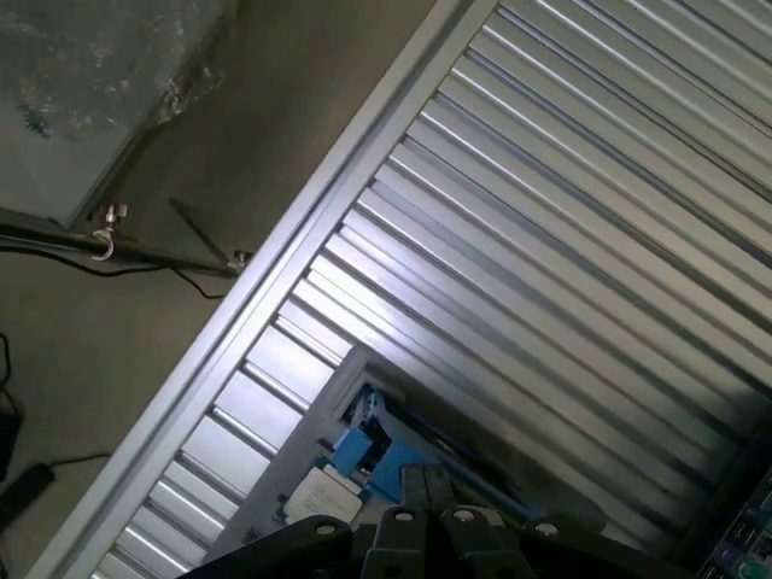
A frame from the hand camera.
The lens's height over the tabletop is 339 millimetres.
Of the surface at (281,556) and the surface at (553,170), the surface at (281,556) is higher.
